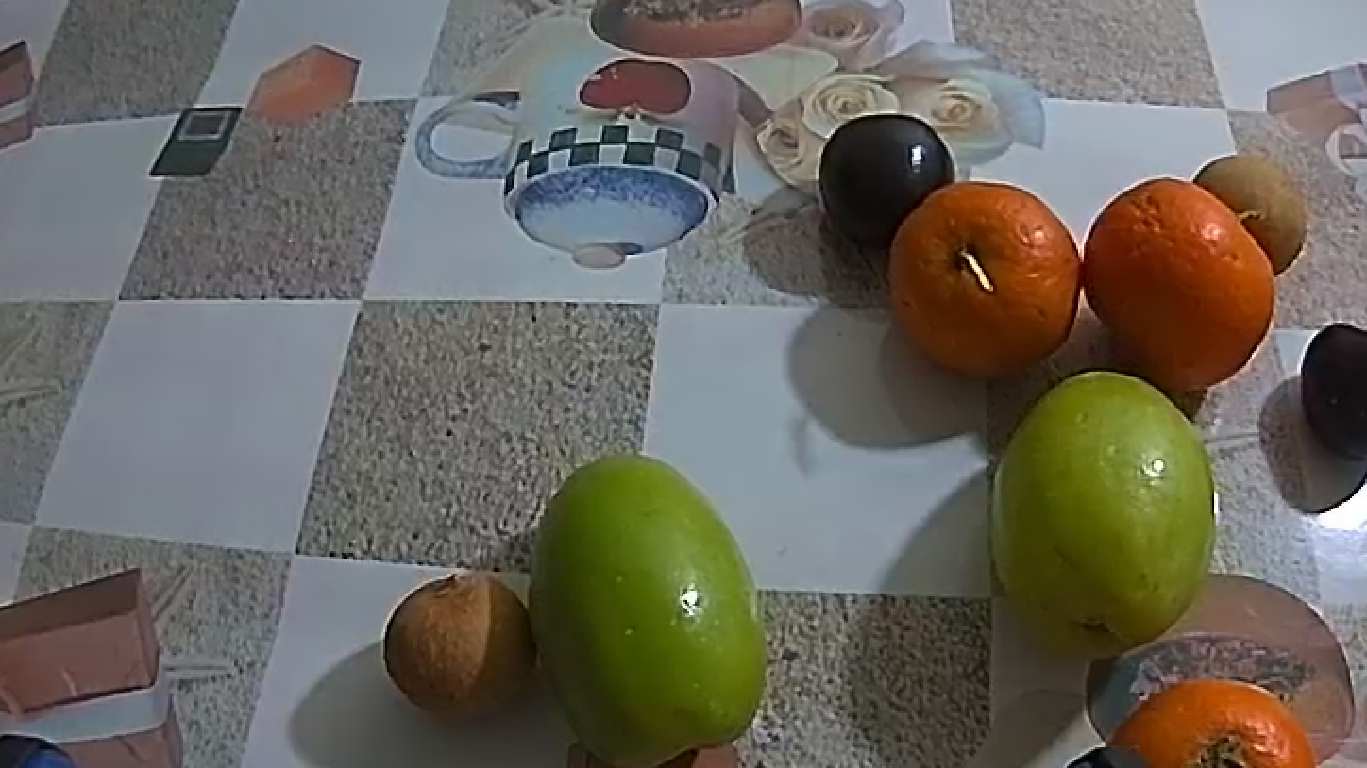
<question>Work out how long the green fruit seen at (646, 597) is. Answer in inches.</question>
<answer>The estimate for the length of the green fruit seen at (646, 597) is 1.9 in.</answer>
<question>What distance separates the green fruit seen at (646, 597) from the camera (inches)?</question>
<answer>The distance between the lens and the green fruit seen at (646, 597) is 6.8 in.</answer>
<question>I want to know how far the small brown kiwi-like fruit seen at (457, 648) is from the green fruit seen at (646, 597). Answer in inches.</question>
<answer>The estimated distance from the green fruit seen at (646, 597) to the small brown kiwi-like fruit seen at (457, 648) is 1.3 in.</answer>
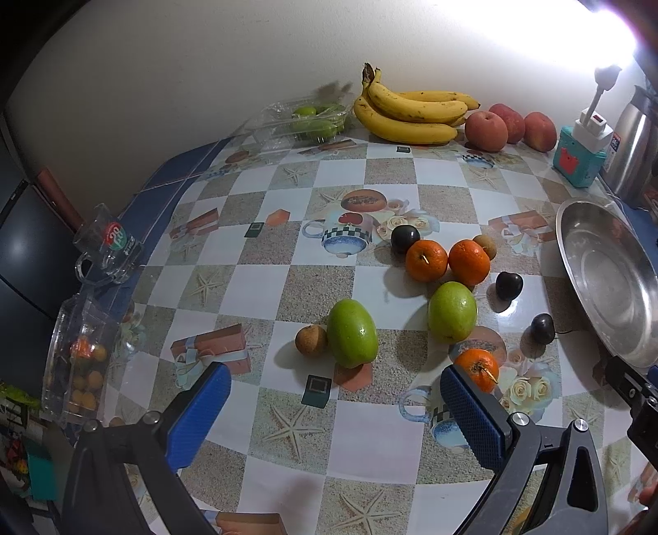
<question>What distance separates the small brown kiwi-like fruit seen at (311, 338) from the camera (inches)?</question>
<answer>The distance between the lens and the small brown kiwi-like fruit seen at (311, 338) is 7.3 in.</answer>
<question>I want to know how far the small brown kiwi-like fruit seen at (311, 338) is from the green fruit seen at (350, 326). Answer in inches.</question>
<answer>The estimated distance from the green fruit seen at (350, 326) to the small brown kiwi-like fruit seen at (311, 338) is 1.3 in.</answer>
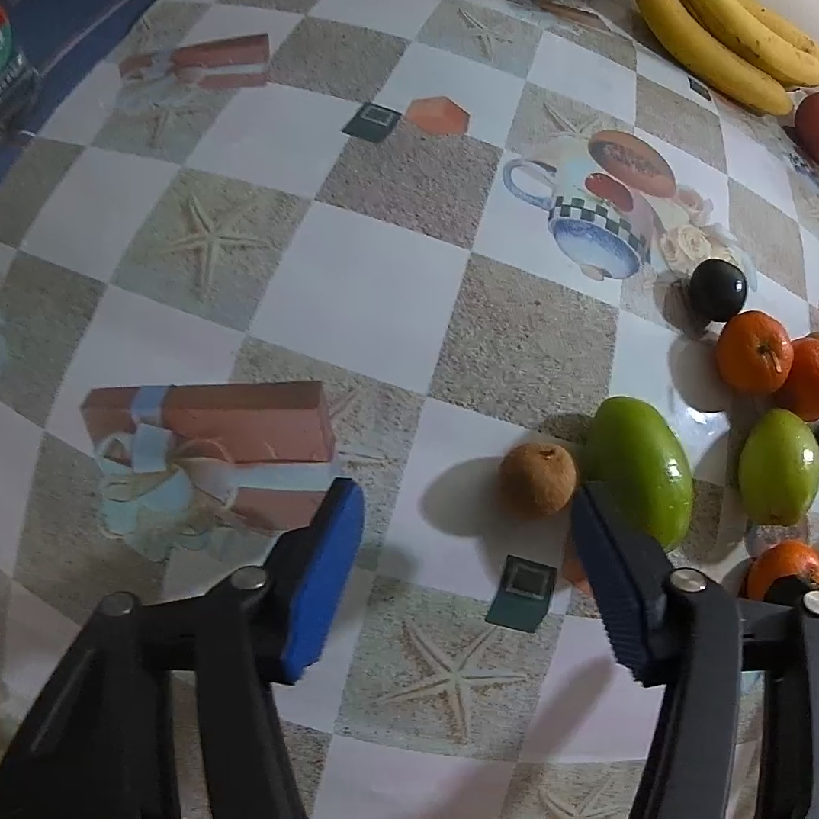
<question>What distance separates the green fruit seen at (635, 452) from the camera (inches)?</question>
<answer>The distance between the lens and the green fruit seen at (635, 452) is 5.3 in.</answer>
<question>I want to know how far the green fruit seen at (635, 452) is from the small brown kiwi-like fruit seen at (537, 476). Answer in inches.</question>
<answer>The estimated distance from the small brown kiwi-like fruit seen at (537, 476) to the green fruit seen at (635, 452) is 1.2 in.</answer>
